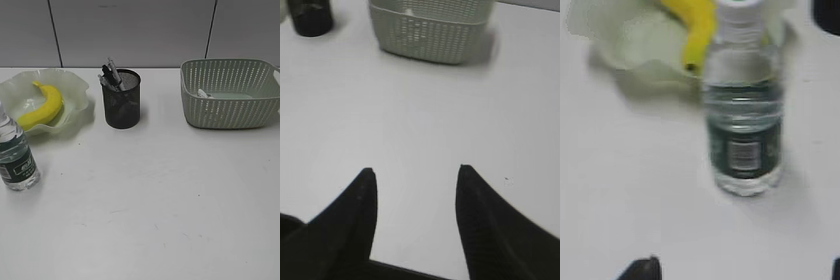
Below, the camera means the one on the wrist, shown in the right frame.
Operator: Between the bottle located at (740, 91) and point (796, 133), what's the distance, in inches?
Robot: ~5.2 inches
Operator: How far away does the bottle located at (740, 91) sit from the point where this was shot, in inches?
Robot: ~13.9 inches
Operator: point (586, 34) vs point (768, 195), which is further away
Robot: Point (586, 34)
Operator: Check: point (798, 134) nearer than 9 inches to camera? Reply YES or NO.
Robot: NO
